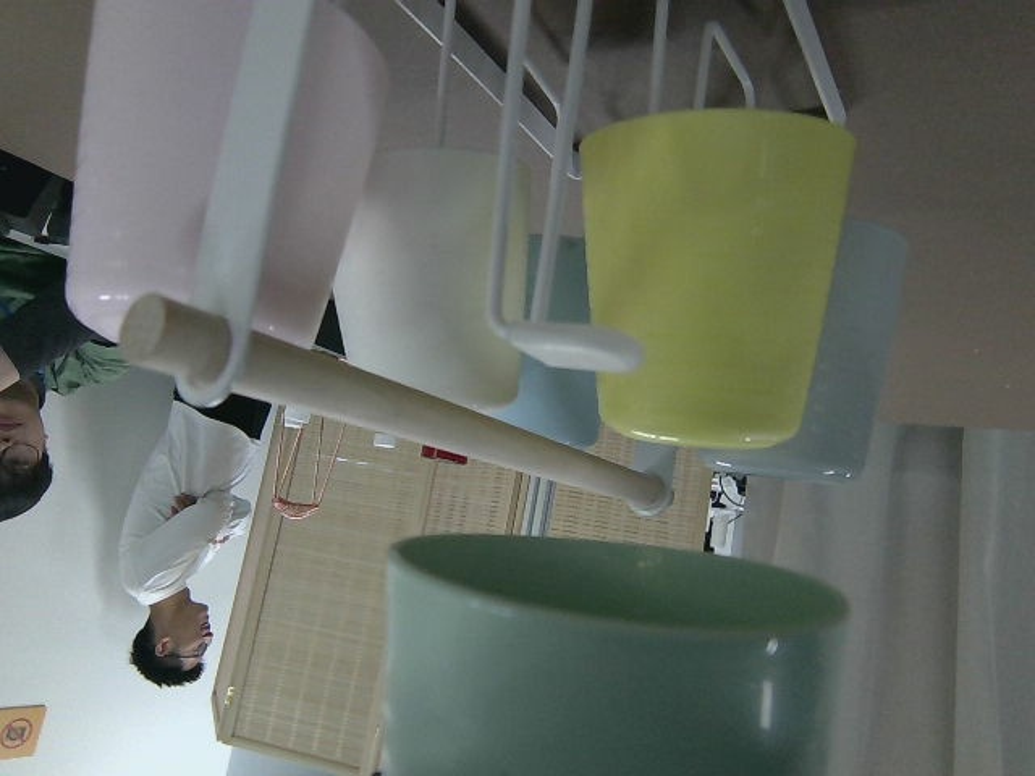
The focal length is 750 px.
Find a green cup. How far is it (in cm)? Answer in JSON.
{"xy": [547, 655], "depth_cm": 10.2}
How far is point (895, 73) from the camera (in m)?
0.284
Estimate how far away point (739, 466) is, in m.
0.252
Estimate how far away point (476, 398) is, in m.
0.243
